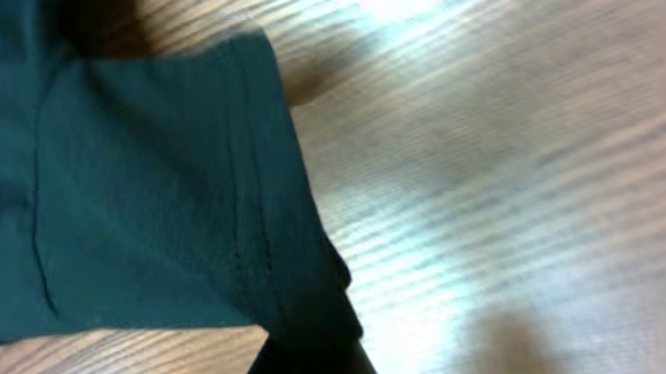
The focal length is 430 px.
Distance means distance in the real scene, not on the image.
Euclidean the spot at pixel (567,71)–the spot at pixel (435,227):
11cm.
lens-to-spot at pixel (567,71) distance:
21cm.
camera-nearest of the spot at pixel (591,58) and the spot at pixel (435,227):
The spot at pixel (591,58).
